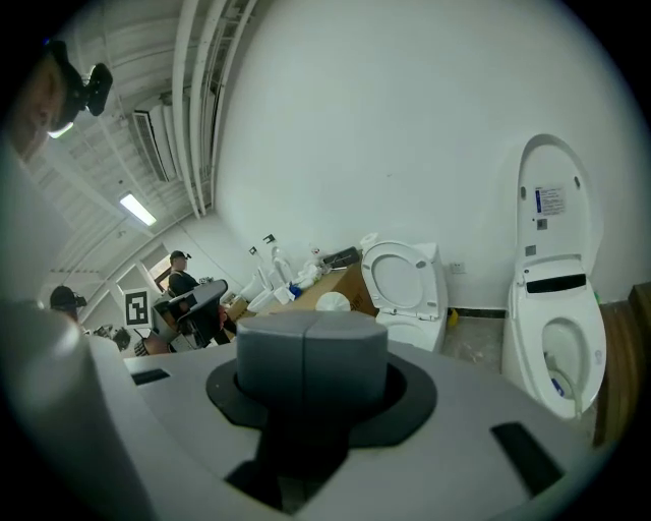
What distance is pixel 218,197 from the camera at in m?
2.65 metres
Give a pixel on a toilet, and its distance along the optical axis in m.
402,286, 0.67 metres
